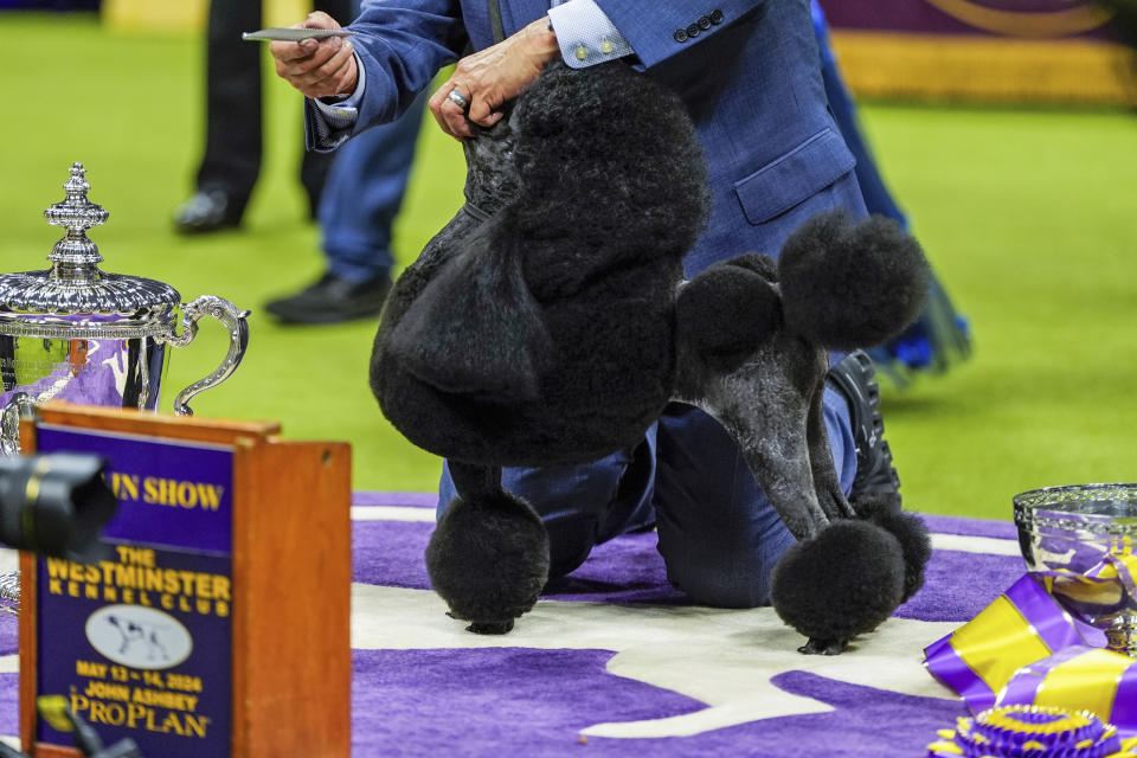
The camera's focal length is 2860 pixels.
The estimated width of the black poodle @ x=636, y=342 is fifty-eight centimetres.
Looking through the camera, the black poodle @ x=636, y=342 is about two hundred eighty-nine centimetres away.
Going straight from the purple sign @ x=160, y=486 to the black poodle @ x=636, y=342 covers fifty-eight centimetres.
